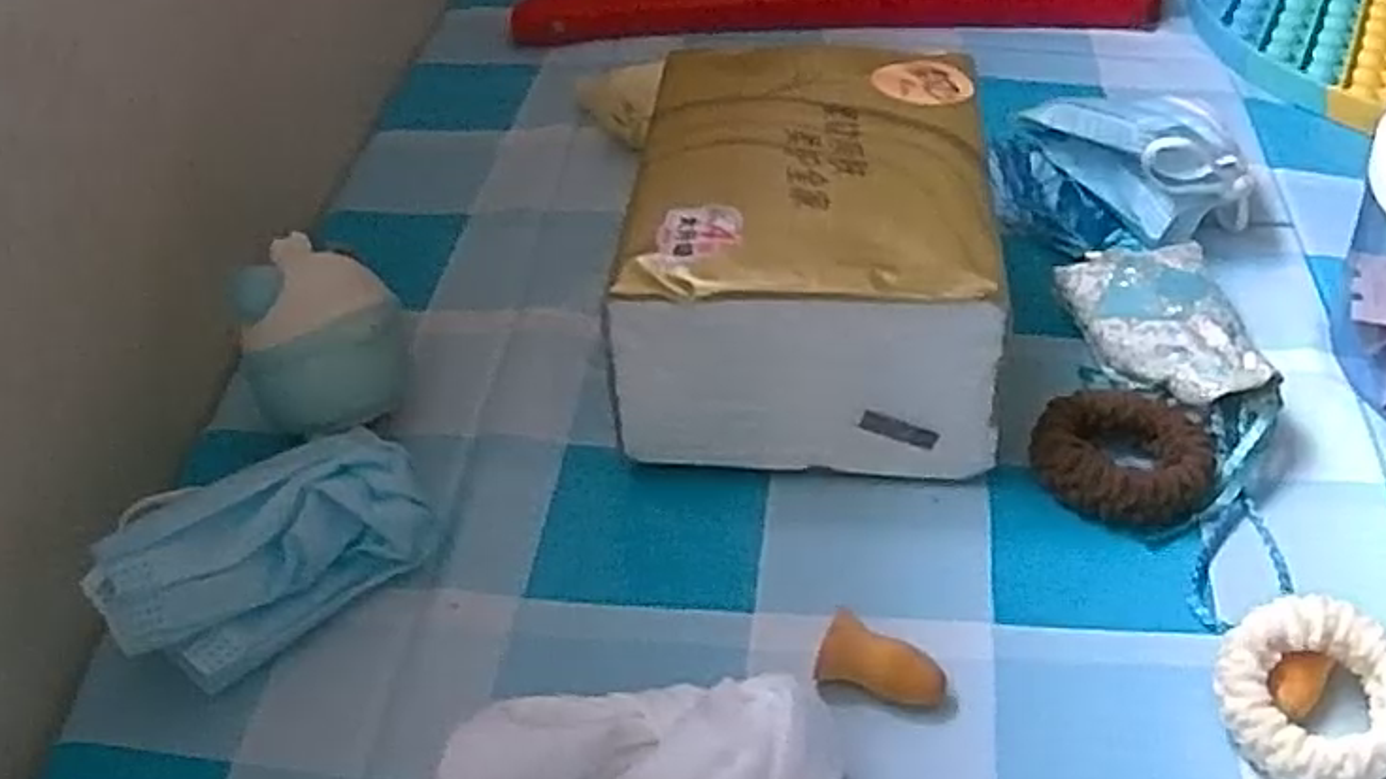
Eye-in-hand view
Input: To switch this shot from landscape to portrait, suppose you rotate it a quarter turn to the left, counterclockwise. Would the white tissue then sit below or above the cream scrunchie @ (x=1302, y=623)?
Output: Below
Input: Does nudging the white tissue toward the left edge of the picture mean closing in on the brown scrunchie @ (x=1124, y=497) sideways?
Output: No
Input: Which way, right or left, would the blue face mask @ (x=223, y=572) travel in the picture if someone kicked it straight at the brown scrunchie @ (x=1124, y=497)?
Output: Right
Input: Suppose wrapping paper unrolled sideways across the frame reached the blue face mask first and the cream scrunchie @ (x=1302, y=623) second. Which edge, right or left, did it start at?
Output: Left
